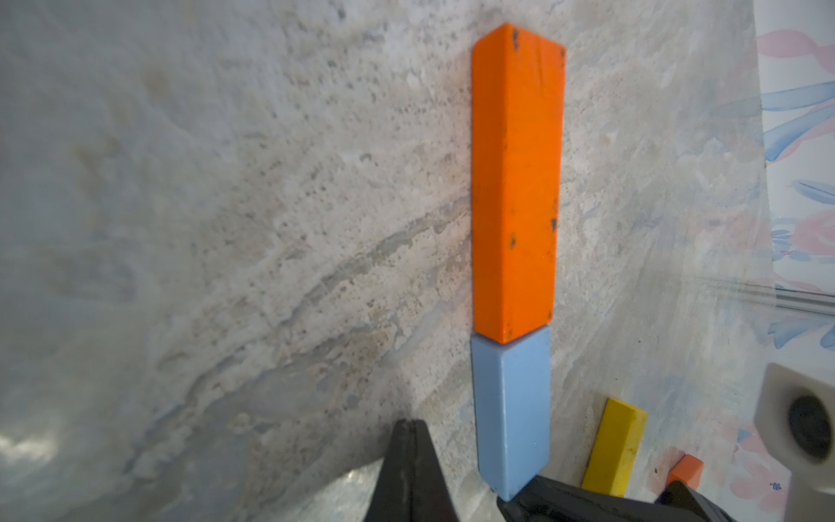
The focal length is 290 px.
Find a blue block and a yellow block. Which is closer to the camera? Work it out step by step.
Blue block: at (511, 368), depth ≈ 10.2 cm
Yellow block: at (619, 433), depth ≈ 17.8 cm
Compare the depths: 10.2 < 17.8
Closer: blue block
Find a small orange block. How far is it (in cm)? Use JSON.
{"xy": [688, 468], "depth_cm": 30.9}
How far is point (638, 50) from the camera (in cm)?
14.7
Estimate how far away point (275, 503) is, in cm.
7.7
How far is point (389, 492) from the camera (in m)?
0.065
